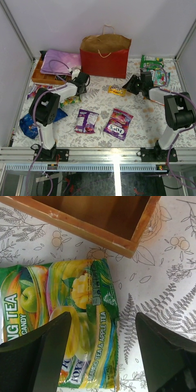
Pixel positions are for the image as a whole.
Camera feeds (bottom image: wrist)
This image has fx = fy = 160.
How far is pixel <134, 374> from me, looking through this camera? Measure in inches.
About 6.8 inches.
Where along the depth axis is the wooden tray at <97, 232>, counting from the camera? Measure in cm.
11.5 centimetres from the camera.
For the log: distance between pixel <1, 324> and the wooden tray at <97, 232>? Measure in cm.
Somewhere around 12.2 centimetres.
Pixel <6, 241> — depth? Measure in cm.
That's 17.8 centimetres.
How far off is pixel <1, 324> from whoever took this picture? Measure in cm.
Maybe 15.3 centimetres.
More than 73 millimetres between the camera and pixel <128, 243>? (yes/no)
yes
